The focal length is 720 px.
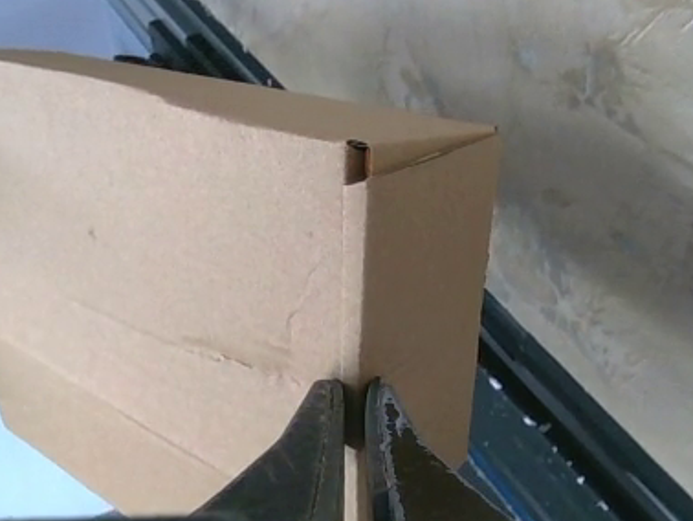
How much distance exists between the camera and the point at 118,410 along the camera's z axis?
0.685 feet

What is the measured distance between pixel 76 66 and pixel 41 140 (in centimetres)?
2.1

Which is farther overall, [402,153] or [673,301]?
[673,301]

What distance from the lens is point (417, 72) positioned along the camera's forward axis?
0.986ft

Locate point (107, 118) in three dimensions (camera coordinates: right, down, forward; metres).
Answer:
(-0.055, -0.033, 0.169)

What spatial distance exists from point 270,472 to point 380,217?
0.180 feet

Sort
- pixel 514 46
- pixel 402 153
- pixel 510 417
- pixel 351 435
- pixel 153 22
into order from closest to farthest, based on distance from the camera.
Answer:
pixel 351 435
pixel 402 153
pixel 514 46
pixel 510 417
pixel 153 22

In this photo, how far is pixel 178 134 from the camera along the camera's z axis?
0.15 m

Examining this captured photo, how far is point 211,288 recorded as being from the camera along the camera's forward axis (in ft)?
0.53

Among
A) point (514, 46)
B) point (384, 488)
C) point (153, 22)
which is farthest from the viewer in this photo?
point (153, 22)

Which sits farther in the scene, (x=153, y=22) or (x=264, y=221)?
(x=153, y=22)

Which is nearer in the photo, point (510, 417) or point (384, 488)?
point (384, 488)

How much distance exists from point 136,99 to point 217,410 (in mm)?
74

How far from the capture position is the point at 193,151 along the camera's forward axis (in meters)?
0.15

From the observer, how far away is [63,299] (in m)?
0.21

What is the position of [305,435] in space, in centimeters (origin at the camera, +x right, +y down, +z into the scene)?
(-0.6, 2.5, 10.4)

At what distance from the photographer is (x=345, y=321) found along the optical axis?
13.6cm

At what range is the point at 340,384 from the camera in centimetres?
13.5

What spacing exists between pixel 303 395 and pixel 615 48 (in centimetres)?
13.4

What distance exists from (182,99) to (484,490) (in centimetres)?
27.4

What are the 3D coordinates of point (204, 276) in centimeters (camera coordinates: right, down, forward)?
(-3.2, 0.4, 16.1)

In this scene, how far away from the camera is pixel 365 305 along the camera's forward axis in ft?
0.44

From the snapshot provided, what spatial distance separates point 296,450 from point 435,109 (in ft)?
0.73
